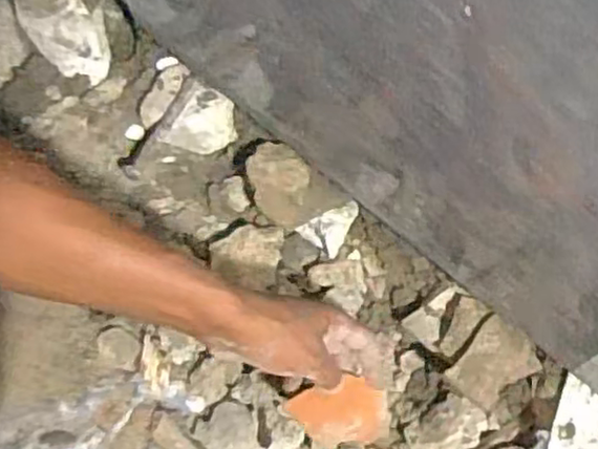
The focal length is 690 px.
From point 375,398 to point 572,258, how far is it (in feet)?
0.760

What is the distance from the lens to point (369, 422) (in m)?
0.534

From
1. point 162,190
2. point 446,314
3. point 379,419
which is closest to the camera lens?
point 379,419

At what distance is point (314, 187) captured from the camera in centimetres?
62.0

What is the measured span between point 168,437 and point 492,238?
341mm

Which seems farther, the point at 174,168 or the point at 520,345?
the point at 174,168

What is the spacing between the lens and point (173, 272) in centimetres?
45.5

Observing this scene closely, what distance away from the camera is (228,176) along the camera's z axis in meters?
0.678

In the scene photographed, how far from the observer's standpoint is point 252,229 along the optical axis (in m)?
0.631

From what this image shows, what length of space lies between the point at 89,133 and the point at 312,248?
9.42 inches

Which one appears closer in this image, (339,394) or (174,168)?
(339,394)

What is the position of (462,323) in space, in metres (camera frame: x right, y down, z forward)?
(0.138, 0.084, 0.570)

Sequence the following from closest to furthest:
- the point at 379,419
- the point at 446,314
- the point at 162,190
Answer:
the point at 379,419
the point at 446,314
the point at 162,190

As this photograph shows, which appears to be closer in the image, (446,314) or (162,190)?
(446,314)

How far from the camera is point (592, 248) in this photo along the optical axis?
1.989ft

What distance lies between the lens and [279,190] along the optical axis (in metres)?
0.602

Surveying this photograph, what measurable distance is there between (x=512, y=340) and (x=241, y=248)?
0.247m

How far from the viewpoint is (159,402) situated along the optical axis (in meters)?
0.623

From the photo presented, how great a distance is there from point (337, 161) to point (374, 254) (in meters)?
0.137

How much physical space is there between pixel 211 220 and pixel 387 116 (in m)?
0.206

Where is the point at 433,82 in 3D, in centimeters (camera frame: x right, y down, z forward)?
(13.6, -14.3, 68.0)

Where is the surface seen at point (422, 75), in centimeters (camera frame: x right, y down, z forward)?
(12.4, -15.0, 68.3)

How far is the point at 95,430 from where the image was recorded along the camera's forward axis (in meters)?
0.628
